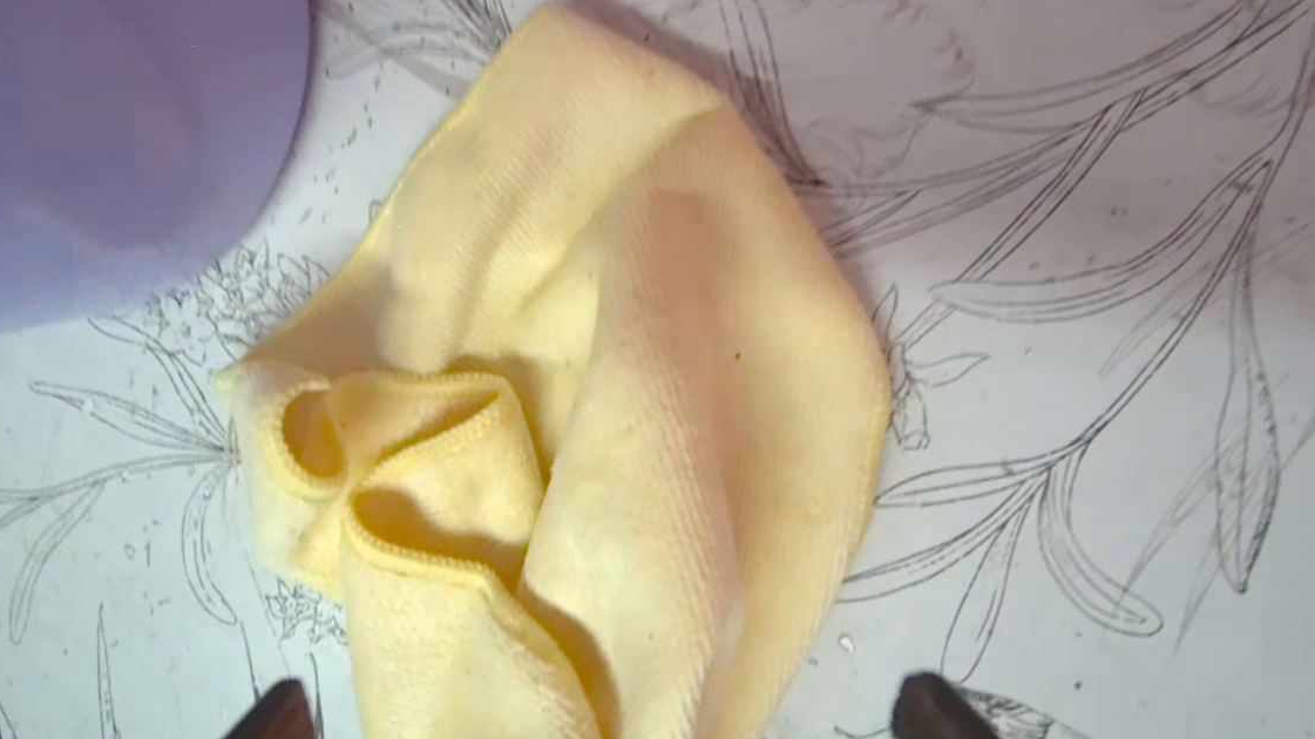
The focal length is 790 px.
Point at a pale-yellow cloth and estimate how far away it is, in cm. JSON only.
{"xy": [603, 414], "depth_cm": 18.1}
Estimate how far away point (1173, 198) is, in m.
0.192
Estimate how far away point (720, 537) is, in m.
0.175
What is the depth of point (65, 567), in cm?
26.7
